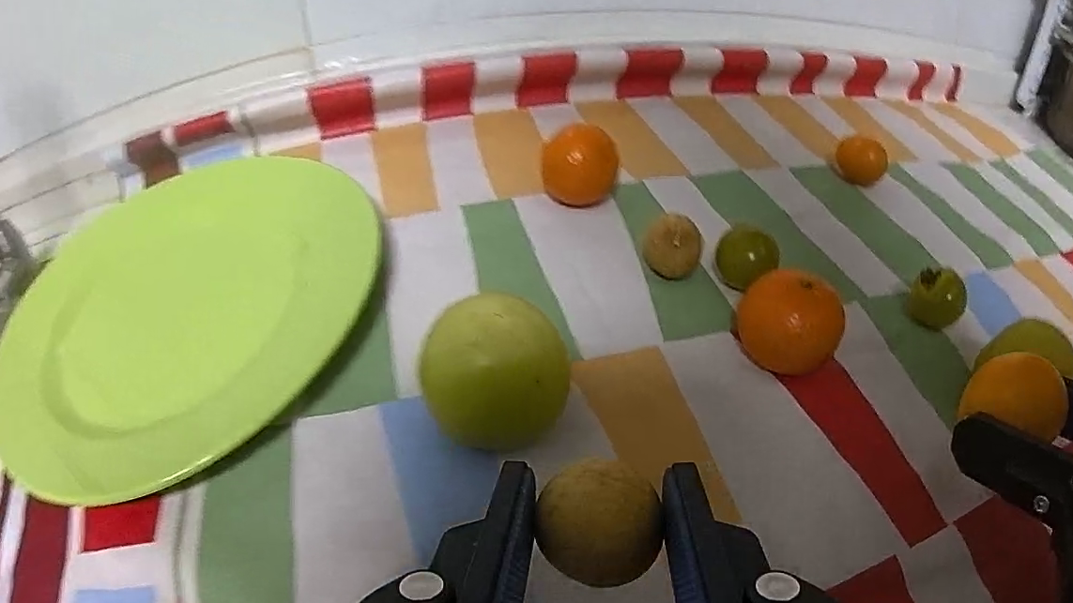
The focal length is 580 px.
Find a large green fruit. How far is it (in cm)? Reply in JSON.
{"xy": [492, 369], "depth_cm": 16.4}
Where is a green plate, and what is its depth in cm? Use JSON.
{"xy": [174, 327], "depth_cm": 20.9}
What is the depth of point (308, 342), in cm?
19.4
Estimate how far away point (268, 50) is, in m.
0.295
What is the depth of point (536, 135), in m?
0.342
